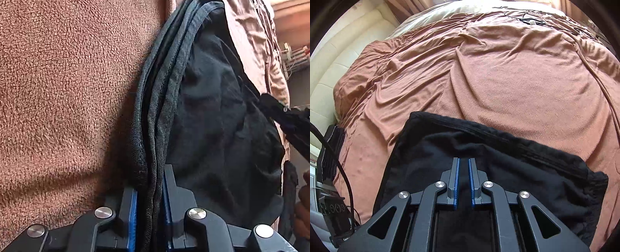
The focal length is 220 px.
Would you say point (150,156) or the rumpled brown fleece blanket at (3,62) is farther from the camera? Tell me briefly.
Farther: point (150,156)

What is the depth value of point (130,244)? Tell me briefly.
Estimated at 6.9 cm.

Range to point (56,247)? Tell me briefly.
Somewhere near 6.3 cm.

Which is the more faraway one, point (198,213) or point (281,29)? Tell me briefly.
It's point (281,29).

